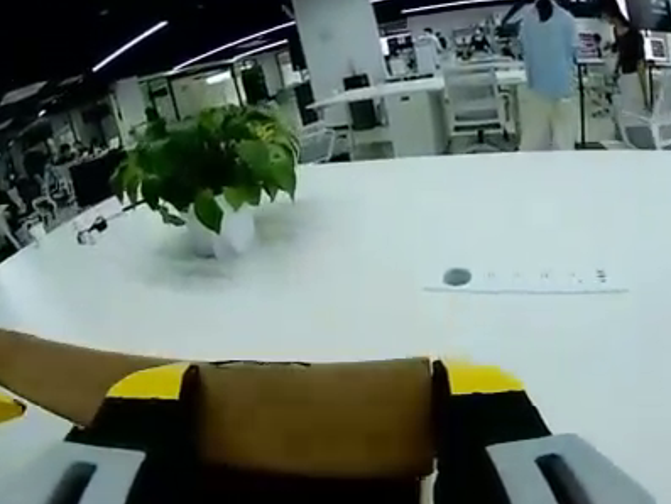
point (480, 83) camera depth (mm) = 2276
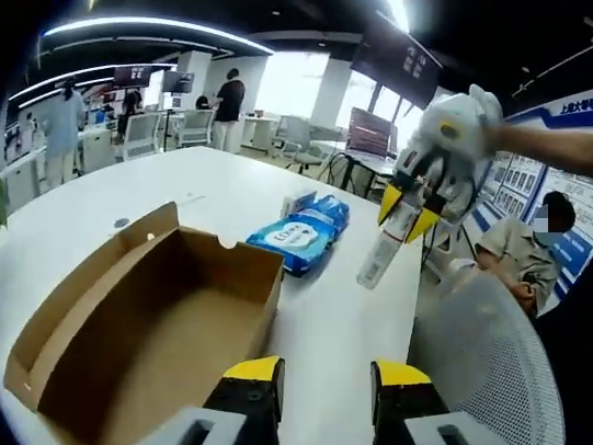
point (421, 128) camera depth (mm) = 219
